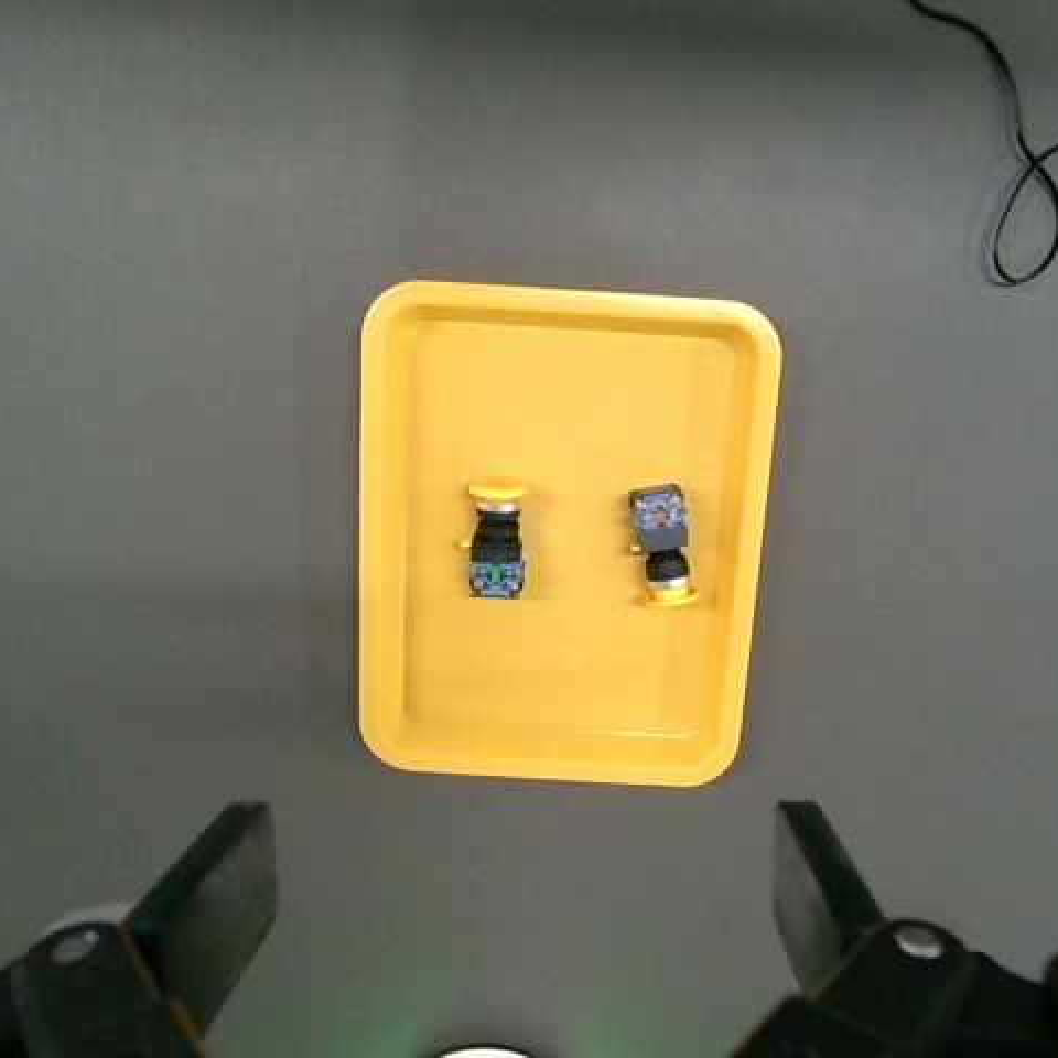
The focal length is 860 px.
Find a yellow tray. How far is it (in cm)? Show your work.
Position in the image: (585, 395)
Edges: (545, 776), (574, 292)
Span in the image = √((574 − 545)² + (776 − 292)²) = 485 px
True span ≈ 33.2 cm
Depth = focal length × true span / span in the image = 860 × 33.2 / 485 = 58.9 cm
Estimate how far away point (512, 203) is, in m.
0.55
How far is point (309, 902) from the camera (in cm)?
65.9
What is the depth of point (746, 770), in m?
0.63
